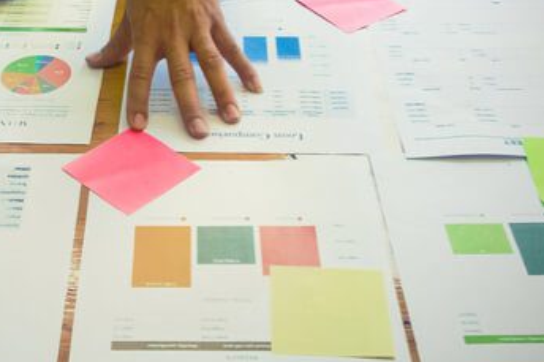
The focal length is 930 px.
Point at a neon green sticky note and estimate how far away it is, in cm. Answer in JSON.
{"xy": [329, 313], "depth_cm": 58.2}
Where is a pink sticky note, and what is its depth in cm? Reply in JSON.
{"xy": [130, 169], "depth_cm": 67.7}
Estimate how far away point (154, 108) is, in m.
0.737
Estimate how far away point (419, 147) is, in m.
0.687
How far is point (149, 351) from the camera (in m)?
0.566
